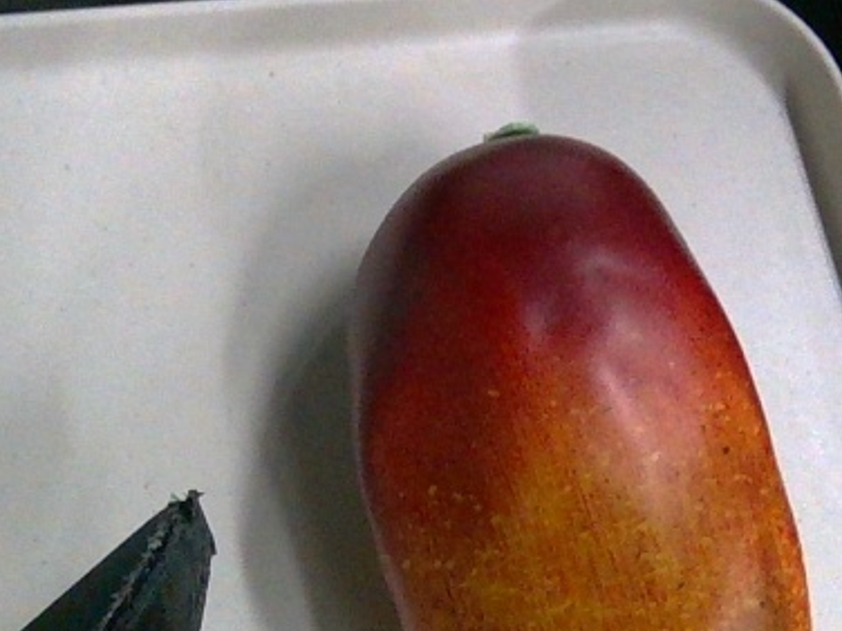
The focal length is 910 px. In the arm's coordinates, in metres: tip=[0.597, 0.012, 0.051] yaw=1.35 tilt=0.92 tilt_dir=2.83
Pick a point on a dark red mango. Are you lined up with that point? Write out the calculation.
Dark red mango: at (578, 466)
Spot straight below the gripper: (554, 518)
Offset right in the picture ≈ 0.004 m
Offset up in the picture ≈ 0.006 m
Picture right, in the arm's axes = (cos(yaw), sin(yaw)) = (cos(1.35), sin(1.35)) = (0.219, 0.976)
Picture up, in the arm's axes = (-sin(yaw), cos(yaw)) = (-0.976, 0.219)
Move = offset right × picture right + offset up × picture up = 0.004 × (0.219, 0.976) + 0.006 × (-0.976, 0.219) = (-0.005, 0.005) m
Target = tip + move = (0.597, 0.012) + (-0.005, 0.005) = (0.592, 0.017) m
Distance to move = √((-0.005)² + 0.005²) = 0.007 m
Lined up (within 0.02 m)? 0.007 < 0.02, so yes
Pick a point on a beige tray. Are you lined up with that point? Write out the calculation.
Beige tray: at (16, 200)
Spot straight below the gripper: (554, 518)
Offset right in the picture ≈ -0.090 m
Offset up in the picture ≈ 0.067 m
Picture right, in the arm's axes = (cos(yaw), sin(yaw)) = (cos(1.35), sin(1.35)) = (0.219, 0.976)
Picture up, in the arm's axes = (-sin(yaw), cos(yaw)) = (-0.976, 0.219)
Move = offset right × picture right + offset up × picture up = -0.090 × (0.219, 0.976) + 0.067 × (-0.976, 0.219) = (-0.085, -0.073) m
Target = tip + move = (0.597, 0.012) + (-0.085, -0.073) = (0.512, -0.061) m
Distance to move = √((-0.085)² + (-0.073)²) = 0.112 m
Lined up (within 0.02 m)? 0.112 ≥ 0.02, so no
